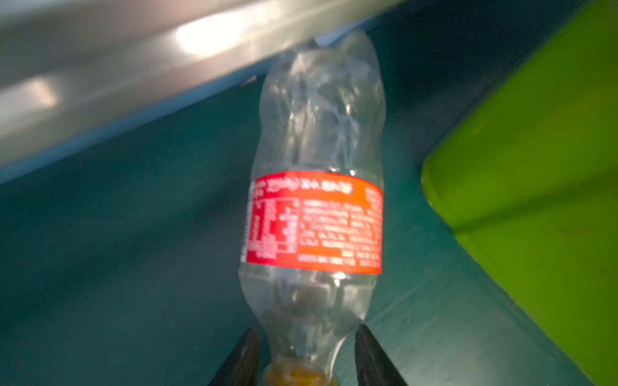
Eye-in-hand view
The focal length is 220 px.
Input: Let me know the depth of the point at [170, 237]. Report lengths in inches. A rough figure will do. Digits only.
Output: 5
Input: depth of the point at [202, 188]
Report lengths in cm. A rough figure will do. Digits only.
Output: 13
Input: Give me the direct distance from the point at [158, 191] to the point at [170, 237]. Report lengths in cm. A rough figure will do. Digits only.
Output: 3
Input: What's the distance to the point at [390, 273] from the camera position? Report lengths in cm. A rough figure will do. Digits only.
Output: 13
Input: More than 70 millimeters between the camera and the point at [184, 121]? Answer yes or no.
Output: Yes
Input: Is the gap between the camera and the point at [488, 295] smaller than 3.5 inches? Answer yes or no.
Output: No
